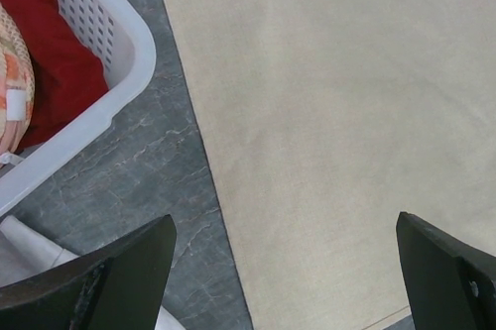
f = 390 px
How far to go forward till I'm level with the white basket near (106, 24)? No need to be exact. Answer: about 7 inches
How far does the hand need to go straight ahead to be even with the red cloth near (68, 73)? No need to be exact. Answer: about 7 inches
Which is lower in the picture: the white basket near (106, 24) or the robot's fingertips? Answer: the robot's fingertips
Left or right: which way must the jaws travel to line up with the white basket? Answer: left
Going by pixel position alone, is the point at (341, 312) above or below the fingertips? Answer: below
